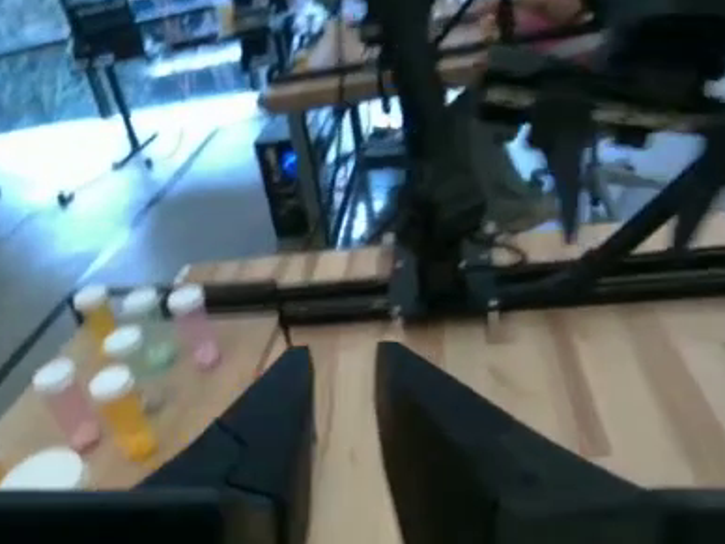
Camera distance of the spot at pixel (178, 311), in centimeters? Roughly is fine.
~44 cm
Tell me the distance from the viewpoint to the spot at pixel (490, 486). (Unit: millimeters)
~61 mm
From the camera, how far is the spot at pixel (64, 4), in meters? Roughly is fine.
~4.14 m
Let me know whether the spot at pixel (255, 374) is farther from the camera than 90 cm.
No
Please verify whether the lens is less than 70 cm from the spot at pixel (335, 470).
Yes
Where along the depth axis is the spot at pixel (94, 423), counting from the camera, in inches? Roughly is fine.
~16 in
